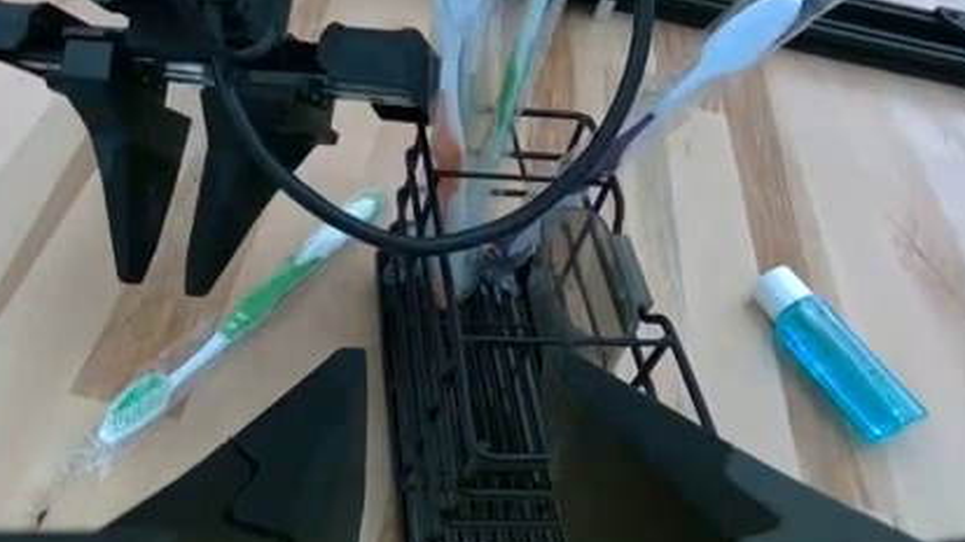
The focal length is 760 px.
The toothbrush at <146, 398> is positioned to the gripper's left.
The holder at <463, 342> is positioned to the gripper's right.
To point straight at the toothbrush at <146, 398>, the robot's hand shifts in its camera picture down.
Seen from the camera, the holder lies at a depth of 10.4 in.
